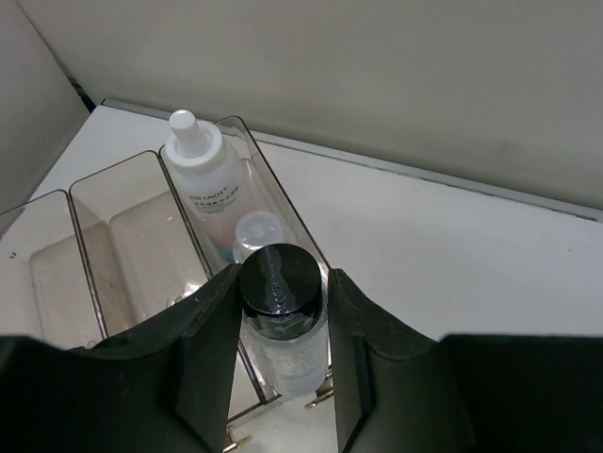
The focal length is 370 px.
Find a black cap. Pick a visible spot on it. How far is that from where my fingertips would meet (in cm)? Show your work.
Where the fingertips would meet: at (284, 274), depth: about 14.9 cm
Black cap: at (279, 277), depth: about 12.7 cm
Ahead = object depth - fingertip depth = 12.7 - 14.9 = -2.2 cm
Right of the fingertips: about -0.1 cm
Down from the fingertips: about -0.1 cm
Distance = sqrt(ahead^2 + right^2 + down^2) = sqrt((-2.2)^2 + (-0.1)^2 + (-0.1)^2) = 2.2 cm
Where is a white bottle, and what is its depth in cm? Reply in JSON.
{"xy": [203, 160], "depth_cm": 20.5}
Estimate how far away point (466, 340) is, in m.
0.034
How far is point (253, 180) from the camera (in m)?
0.361
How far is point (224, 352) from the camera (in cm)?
10.8
